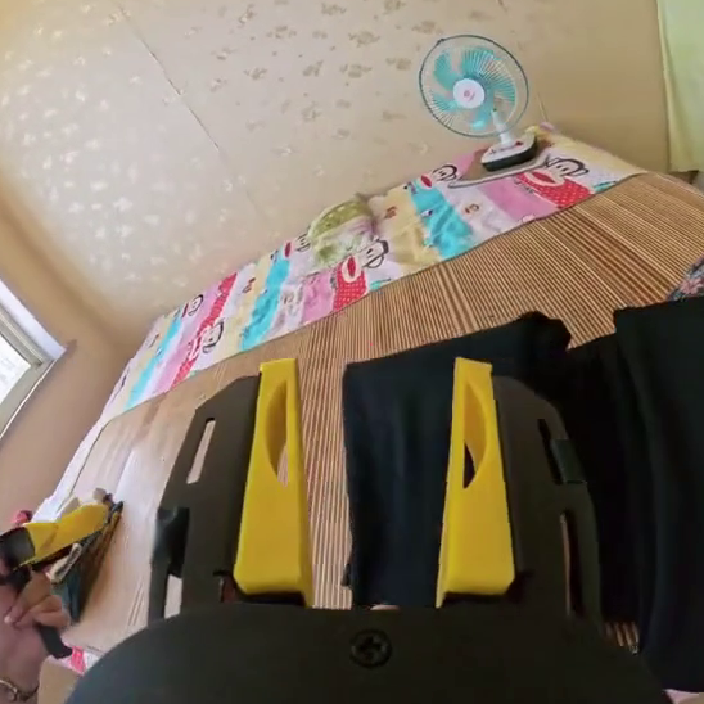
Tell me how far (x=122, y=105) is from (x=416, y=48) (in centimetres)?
129.3

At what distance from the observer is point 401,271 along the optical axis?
92.3 cm

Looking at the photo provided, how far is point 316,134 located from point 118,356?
5.749ft

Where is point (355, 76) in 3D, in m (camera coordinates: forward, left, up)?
(1.187, 0.000, 1.090)

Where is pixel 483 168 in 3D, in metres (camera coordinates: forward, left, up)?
(1.155, -0.469, 0.667)

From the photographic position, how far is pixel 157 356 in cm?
150.0

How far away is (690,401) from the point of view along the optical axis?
0.220m

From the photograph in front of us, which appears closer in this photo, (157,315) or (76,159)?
(76,159)

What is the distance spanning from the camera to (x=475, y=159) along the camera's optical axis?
1254 millimetres

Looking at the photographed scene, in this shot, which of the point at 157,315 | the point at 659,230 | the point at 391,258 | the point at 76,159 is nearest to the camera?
the point at 659,230

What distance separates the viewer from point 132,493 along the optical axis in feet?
2.723

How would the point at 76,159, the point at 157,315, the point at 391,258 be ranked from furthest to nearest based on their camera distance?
the point at 157,315 → the point at 76,159 → the point at 391,258

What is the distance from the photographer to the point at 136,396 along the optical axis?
1.307 metres

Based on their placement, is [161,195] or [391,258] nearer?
[391,258]

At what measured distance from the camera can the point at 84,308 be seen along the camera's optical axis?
189.3cm

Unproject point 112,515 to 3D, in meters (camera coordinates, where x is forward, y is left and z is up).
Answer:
(0.768, 0.639, -0.422)

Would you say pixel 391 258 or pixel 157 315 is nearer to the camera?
pixel 391 258

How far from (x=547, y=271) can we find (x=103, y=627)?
119.4 cm

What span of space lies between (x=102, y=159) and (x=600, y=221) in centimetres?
202.0

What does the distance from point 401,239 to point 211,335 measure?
0.780 m

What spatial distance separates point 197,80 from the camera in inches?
46.73

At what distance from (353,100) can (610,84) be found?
1.098 metres

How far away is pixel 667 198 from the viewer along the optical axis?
0.555 meters
